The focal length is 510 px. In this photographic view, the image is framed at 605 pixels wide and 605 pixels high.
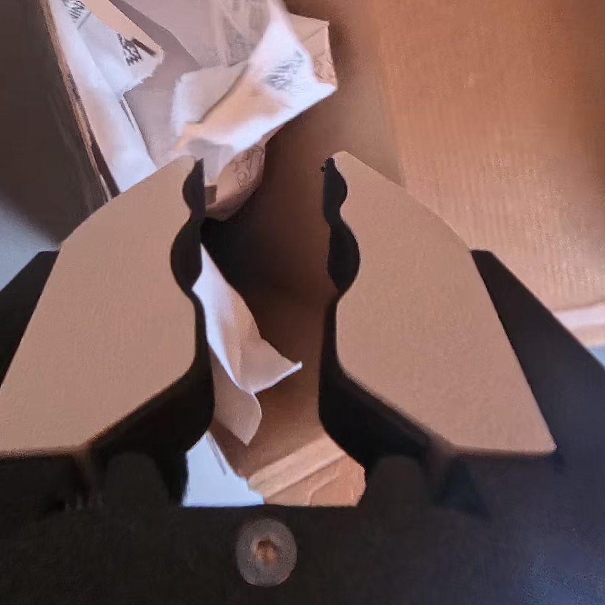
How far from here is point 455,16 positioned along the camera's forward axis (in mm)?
138

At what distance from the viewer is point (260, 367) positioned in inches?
6.38

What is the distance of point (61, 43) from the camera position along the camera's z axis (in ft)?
0.401

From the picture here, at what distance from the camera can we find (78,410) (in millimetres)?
69

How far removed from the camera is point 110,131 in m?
0.133

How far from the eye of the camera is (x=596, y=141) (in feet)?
0.500

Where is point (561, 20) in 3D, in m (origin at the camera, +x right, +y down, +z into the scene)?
(0.074, -0.082, 0.138)

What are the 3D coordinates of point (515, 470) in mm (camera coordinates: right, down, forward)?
(25, 18, 68)

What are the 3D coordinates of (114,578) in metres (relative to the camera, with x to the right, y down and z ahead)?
(-0.018, 0.024, 0.053)

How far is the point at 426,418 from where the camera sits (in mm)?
72

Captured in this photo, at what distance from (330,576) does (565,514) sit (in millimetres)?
28

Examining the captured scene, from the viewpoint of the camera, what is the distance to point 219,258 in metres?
0.267

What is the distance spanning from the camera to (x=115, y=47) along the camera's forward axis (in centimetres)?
12.3
